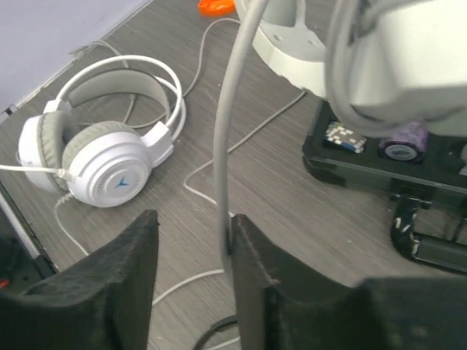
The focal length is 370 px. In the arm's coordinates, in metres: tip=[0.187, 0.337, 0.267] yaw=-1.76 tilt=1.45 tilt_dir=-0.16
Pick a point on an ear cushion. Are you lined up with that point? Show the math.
Ear cushion: pixel (104, 128)
Spot straight below the gripper: (264, 332)
Offset right in the image ≈ -0.140 m
Offset up in the image ≈ 0.195 m
Image right, in the arm's axes = (cos(yaw), sin(yaw)) = (cos(-1.76), sin(-1.76)) = (-0.188, -0.982)
Image up, in the arm's axes = (-sin(yaw), cos(yaw)) = (0.982, -0.188)
Move = offset right × image right + offset up × image up = -0.140 × (-0.188, -0.982) + 0.195 × (0.982, -0.188) = (0.218, 0.101) m
Goal = tip + move = (0.187, 0.337) + (0.218, 0.101) = (0.405, 0.438) m
Distance to move = √(0.218² + 0.101²) = 0.240 m
Lined up (within 0.02 m)? 0.240 ≥ 0.02, so no
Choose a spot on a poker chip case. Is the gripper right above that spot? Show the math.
Poker chip case: pixel (426, 184)
Spot straight below the gripper: (264, 332)
Offset right in the image ≈ 0.161 m
Offset up in the image ≈ 0.105 m
Image right, in the arm's axes = (cos(yaw), sin(yaw)) = (cos(-1.76), sin(-1.76)) = (-0.188, -0.982)
Image up, in the arm's axes = (-sin(yaw), cos(yaw)) = (0.982, -0.188)
Move = offset right × image right + offset up × image up = 0.161 × (-0.188, -0.982) + 0.105 × (0.982, -0.188) = (0.073, -0.178) m
Goal = tip + move = (0.187, 0.337) + (0.073, -0.178) = (0.260, 0.159) m
Distance to move = √(0.073² + (-0.178)²) = 0.192 m
Lined up (within 0.02 m)? 0.192 ≥ 0.02, so no
